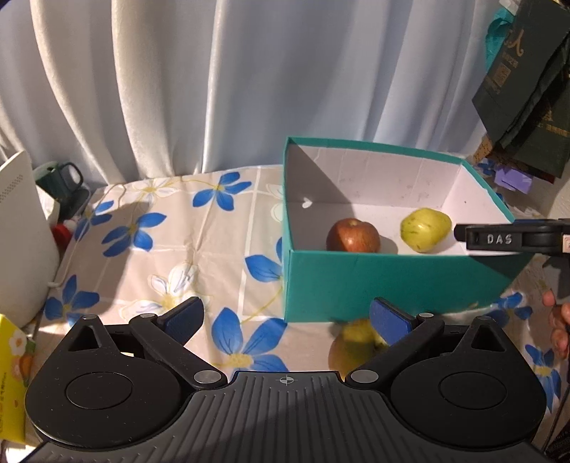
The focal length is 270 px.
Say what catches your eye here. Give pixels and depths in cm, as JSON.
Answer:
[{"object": "floral tablecloth", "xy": [160, 249], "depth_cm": 32.4}]

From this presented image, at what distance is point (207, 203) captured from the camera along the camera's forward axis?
397 mm

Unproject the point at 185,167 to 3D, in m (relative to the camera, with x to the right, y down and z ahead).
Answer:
(-0.180, -0.121, 0.447)

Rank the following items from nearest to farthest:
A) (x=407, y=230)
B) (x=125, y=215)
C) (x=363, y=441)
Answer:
(x=363, y=441)
(x=407, y=230)
(x=125, y=215)

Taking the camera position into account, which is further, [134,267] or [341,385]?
[134,267]

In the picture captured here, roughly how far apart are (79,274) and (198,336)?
205 millimetres

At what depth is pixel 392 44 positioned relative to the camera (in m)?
0.36

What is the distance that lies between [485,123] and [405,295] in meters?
0.40

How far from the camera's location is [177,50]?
0.29 metres

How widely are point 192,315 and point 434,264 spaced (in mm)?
186

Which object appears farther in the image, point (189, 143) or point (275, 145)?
point (275, 145)

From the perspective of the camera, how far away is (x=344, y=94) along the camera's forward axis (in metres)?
0.43

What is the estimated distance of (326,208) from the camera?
1.309 feet

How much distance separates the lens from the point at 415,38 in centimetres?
34.9

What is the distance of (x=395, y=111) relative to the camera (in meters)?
0.47

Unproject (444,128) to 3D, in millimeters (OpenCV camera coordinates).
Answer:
(375, -249, 508)

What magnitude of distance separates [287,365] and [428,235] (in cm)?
23.3

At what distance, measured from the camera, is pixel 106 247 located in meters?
0.32
